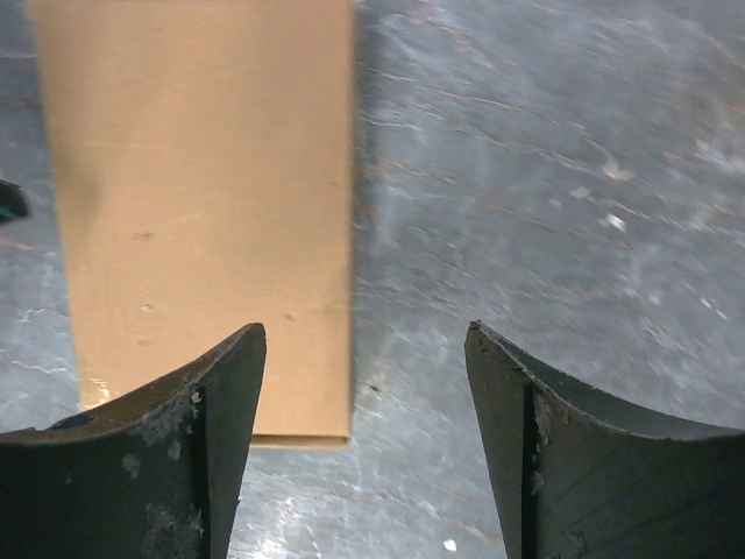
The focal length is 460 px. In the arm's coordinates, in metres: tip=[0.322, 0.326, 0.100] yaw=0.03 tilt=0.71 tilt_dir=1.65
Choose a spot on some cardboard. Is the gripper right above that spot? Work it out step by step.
Cardboard: at (200, 113)
Where the gripper would land: (371, 287)
Offset right in the image ≈ -0.069 m
Offset up in the image ≈ 0.080 m
Image right, in the arm's axes = (cos(yaw), sin(yaw)) = (cos(0.03), sin(0.03)) = (1.000, 0.030)
Image up, in the arm's axes = (-sin(yaw), cos(yaw)) = (-0.030, 1.000)
Move = offset right × image right + offset up × image up = -0.069 × (1.000, 0.030) + 0.080 × (-0.030, 1.000) = (-0.071, 0.078) m
New position = tip + move = (0.322, 0.326) + (-0.071, 0.078) = (0.251, 0.404) m
Length of the move = √((-0.071)² + 0.078²) = 0.105 m
Lined up (within 0.02 m)? 0.105 ≥ 0.02, so no
